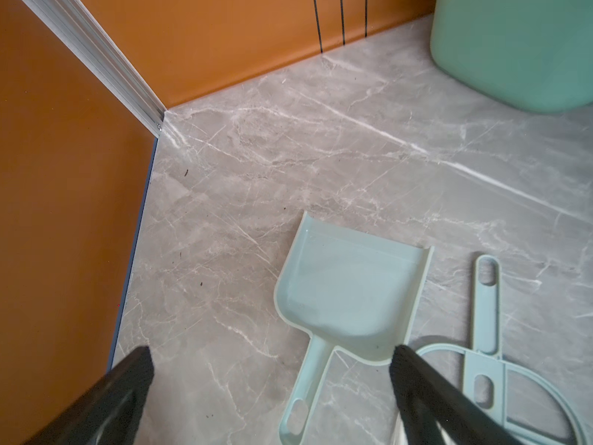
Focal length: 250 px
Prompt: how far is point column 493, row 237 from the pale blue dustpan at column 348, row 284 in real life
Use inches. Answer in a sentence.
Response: Going straight from the pale blue dustpan at column 348, row 284 to point column 493, row 237 covers 5.3 inches.

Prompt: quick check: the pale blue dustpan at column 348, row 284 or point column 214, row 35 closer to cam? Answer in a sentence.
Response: The pale blue dustpan at column 348, row 284 and point column 214, row 35 differ in depth, and the closer of them is the pale blue dustpan at column 348, row 284.

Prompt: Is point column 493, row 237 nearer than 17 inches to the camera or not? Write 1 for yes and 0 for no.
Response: 1

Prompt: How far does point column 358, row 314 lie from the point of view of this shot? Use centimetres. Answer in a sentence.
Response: From where the picture was taken, point column 358, row 314 is about 24.7 centimetres away.

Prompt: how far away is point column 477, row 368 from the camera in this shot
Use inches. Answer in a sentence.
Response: The range from the camera to point column 477, row 368 is 8.4 inches.

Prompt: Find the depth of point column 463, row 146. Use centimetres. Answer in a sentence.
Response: The depth of point column 463, row 146 is 28.9 centimetres.

